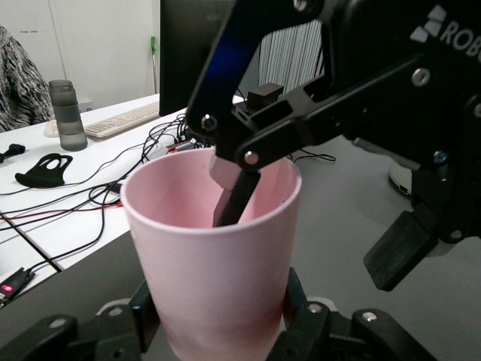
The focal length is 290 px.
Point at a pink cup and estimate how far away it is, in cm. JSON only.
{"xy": [218, 280], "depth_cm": 9.1}
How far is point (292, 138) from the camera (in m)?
0.10
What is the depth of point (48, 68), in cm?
193.8
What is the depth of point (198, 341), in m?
0.11
